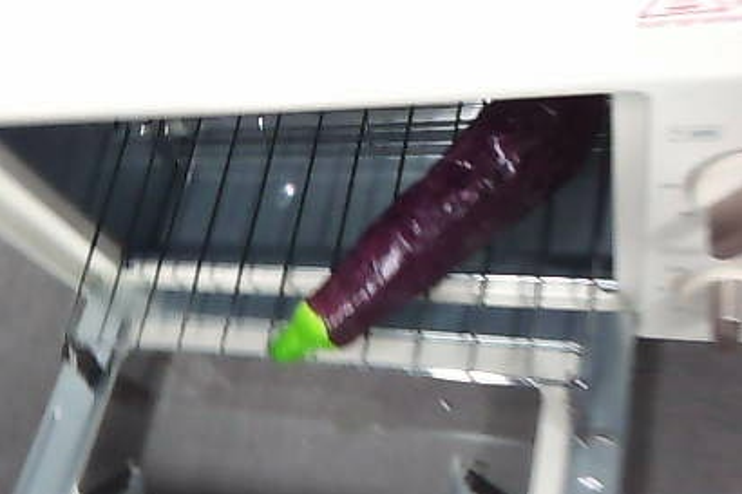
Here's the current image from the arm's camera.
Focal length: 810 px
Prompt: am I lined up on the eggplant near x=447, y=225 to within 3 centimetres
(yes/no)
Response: no

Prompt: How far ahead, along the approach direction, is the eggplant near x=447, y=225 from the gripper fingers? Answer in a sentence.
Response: The eggplant near x=447, y=225 is 20.3 centimetres ahead.

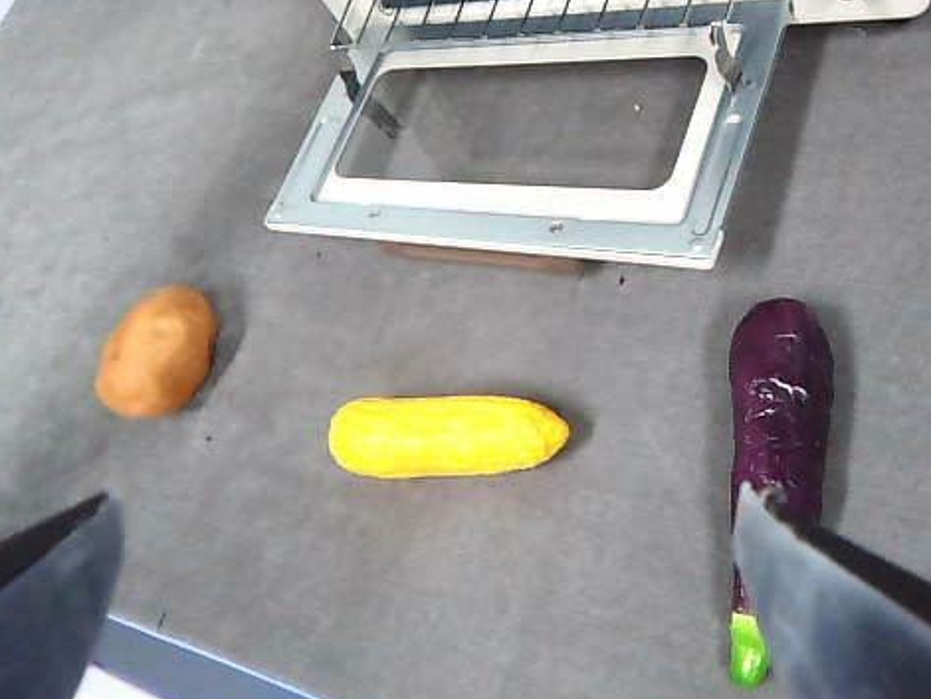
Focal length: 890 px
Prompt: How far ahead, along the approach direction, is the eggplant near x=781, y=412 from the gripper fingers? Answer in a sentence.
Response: The eggplant near x=781, y=412 is 22.9 centimetres ahead.

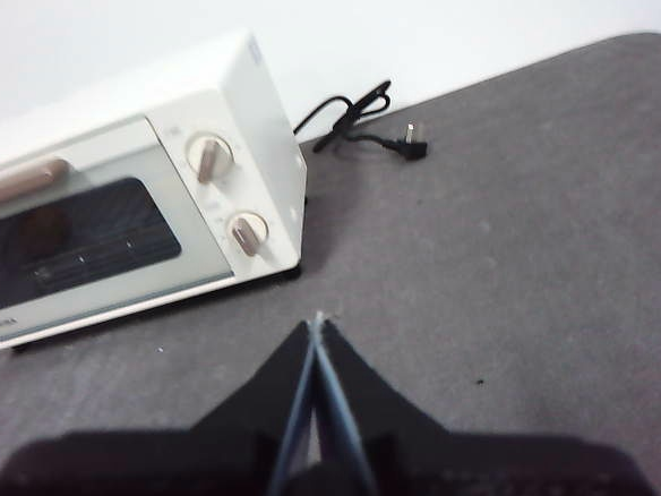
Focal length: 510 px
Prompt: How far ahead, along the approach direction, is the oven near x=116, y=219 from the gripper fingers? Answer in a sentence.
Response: The oven near x=116, y=219 is 30.7 centimetres ahead.

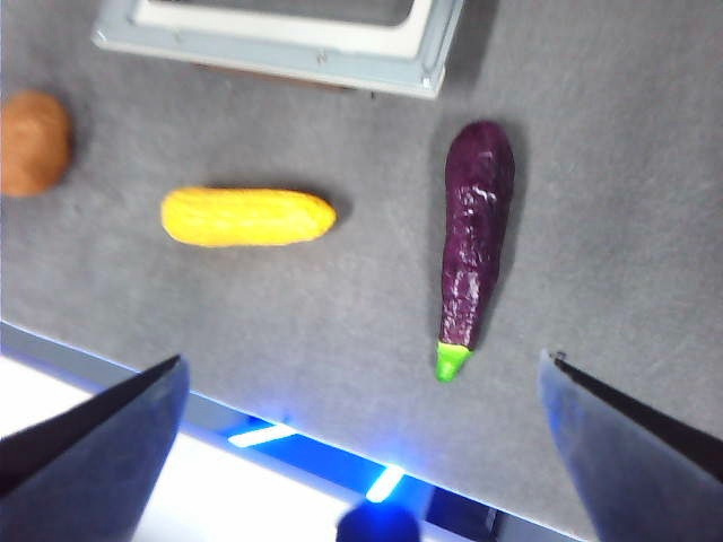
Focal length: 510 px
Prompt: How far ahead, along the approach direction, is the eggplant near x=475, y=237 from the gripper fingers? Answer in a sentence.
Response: The eggplant near x=475, y=237 is 18.1 centimetres ahead.

